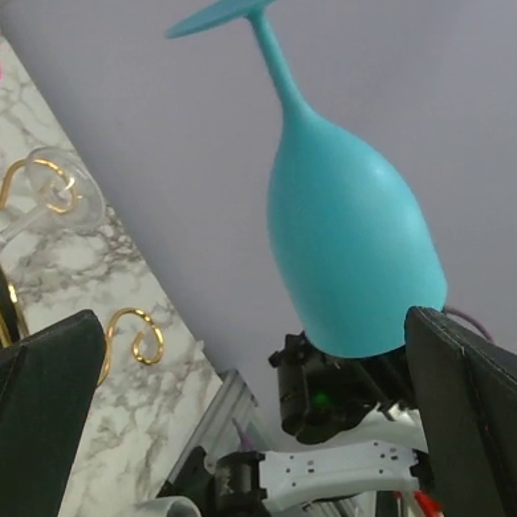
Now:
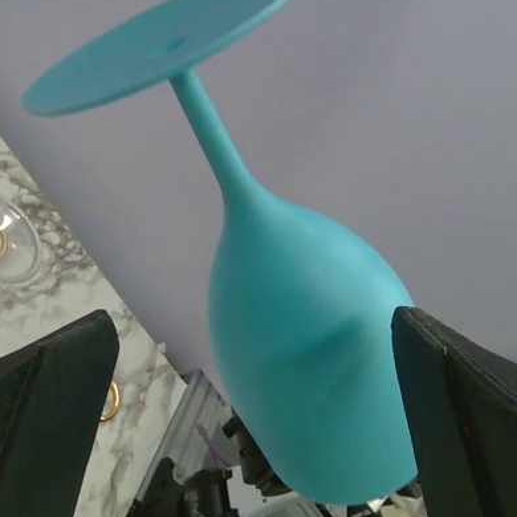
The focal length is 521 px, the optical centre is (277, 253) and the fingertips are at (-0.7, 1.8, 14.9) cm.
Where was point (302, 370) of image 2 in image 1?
[337, 254]
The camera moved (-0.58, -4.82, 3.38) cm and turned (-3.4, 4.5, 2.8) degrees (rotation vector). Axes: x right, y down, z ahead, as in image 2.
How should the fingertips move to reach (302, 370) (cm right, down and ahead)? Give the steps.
Match in image 1: (337, 254)
Lens distortion: small
With the camera's turn undone = (337, 254) rotated by (3.4, -4.5, -2.8) degrees = (295, 221)
Shift in y = 221 - 370 = -149 px
Pixels from centre = 221 - 253 = -32 px
Depth = (focal length · move down - pixels from centre · move ahead) / shift = (521 · (-4.82) - (-32) · 3.38) / (-149) = (-2511.22 - (-108.16)) / (-149) = -2403.06 / (-149) = 16.1 cm
Right of the camera = (x - centre x) · depth / focal length = (302 - 277) · 16.1 / 521 = 0.8 cm
Down from the camera = (y - centre y) · depth / focal length = (370 - 253) · 16.1 / 521 = 3.6 cm
Offset = (right, down, depth) - fingertips = (0.8, 3.6, 16.1) - (-0.7, 1.8, 14.9) = (1.5, 1.8, 1.2) cm
If I closed now, would that point be between the fingertips? no
